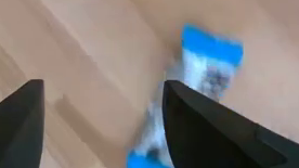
Operator: Length of the straight line joining the blue-and-white bars at pixel (199, 79) and the point at (281, 120)? In inches, please.
Robot: approx. 2.0 inches
Operator: Find the depth of the point at (281, 120). In inches, please.
Robot: approx. 8.2 inches
Operator: Farther one, the blue-and-white bars at pixel (199, 79) or the point at (146, 112)?
Robot: the point at (146, 112)
Operator: Depth reading at the point at (73, 62)? In inches, please.
Robot: approx. 8.7 inches
Operator: Camera-wise, the point at (203, 129) or the point at (163, 161), which is closer?
Robot: the point at (203, 129)
